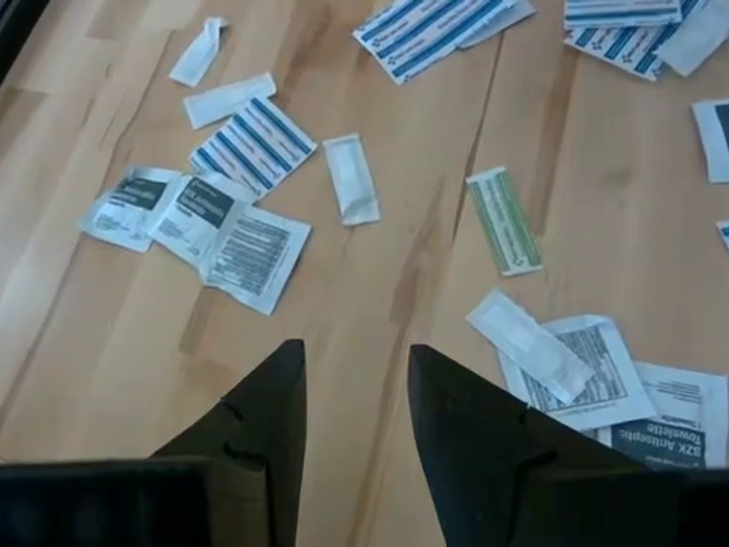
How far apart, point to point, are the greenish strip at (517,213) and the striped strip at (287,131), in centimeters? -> Approximately 14.4 centimeters
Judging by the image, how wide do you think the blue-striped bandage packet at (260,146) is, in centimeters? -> Approximately 5.2 centimeters
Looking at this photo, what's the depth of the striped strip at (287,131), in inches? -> Approximately 12.0 inches
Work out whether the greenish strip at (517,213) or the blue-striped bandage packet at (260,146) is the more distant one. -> The blue-striped bandage packet
